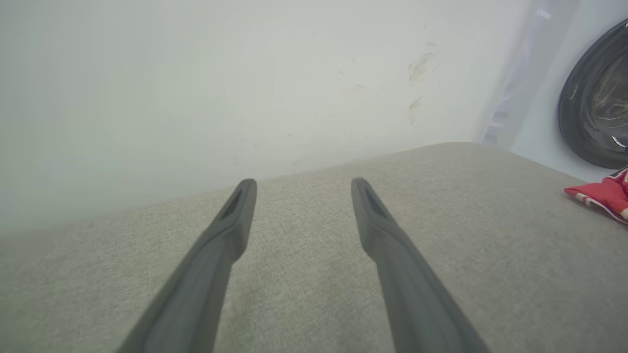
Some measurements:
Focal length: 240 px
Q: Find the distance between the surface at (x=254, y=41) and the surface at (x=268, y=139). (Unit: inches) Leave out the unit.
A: 6.6
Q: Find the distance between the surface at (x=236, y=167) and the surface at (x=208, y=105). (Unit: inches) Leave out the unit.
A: 4.8
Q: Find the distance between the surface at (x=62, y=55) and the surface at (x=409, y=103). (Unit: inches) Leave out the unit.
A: 25.5
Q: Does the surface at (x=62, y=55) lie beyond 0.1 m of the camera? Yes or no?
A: Yes.
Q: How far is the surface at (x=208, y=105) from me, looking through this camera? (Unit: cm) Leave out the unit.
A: 37.4
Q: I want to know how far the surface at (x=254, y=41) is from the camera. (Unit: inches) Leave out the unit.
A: 14.5
